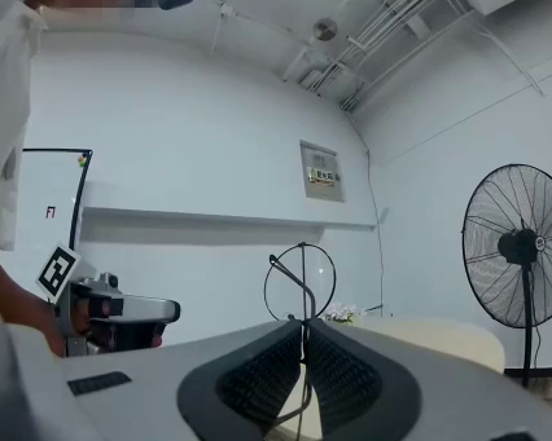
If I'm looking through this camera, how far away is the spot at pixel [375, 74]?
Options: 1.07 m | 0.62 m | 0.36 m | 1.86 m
1.86 m
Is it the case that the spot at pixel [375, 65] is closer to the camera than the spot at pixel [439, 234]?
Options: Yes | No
No
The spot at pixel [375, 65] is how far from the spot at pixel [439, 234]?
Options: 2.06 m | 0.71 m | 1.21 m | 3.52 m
2.06 m
